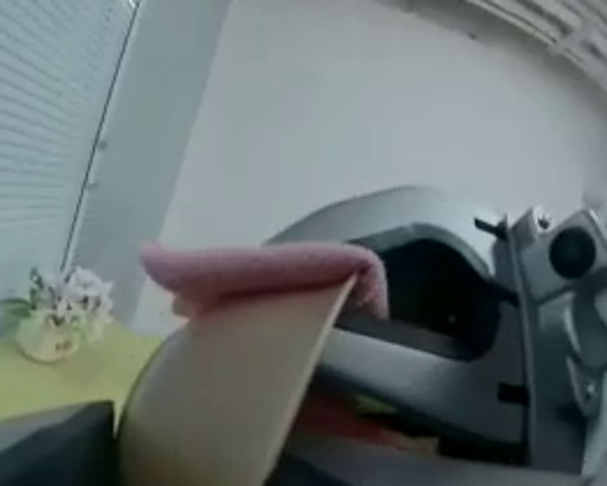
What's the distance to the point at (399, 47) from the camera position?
~205.5 cm
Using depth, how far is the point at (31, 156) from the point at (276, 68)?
~163.6 cm
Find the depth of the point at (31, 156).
~46.2 cm
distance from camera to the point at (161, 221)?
~165.6 cm
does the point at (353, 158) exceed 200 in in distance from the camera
Nope
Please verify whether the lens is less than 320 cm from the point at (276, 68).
Yep
